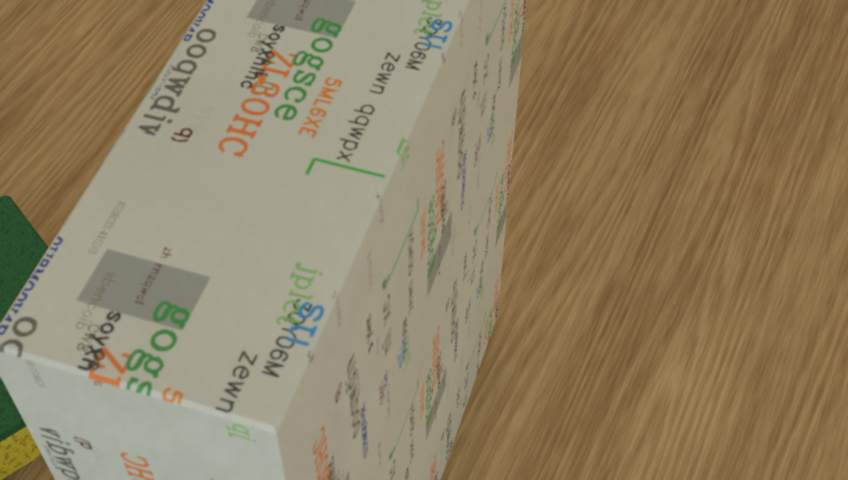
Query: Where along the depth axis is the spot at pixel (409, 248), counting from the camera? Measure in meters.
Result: 0.253m
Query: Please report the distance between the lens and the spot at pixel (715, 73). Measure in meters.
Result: 0.517m
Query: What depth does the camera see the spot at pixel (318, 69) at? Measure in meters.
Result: 0.235m
